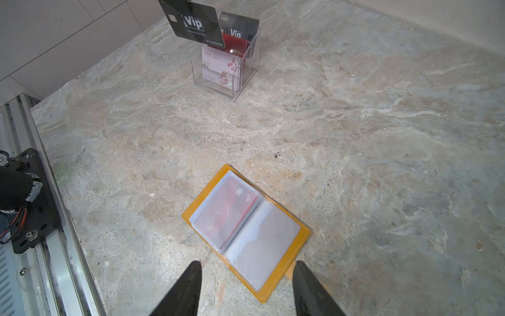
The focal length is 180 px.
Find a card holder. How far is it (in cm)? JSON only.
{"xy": [216, 182], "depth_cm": 28.3}
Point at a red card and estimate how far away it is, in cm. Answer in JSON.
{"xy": [232, 211], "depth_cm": 25.7}
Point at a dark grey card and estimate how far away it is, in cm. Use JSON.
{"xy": [191, 21], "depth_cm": 24.8}
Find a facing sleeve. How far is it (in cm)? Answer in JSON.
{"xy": [267, 240], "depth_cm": 24.0}
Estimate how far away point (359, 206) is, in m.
0.25
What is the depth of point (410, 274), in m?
0.21
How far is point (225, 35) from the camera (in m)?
0.33
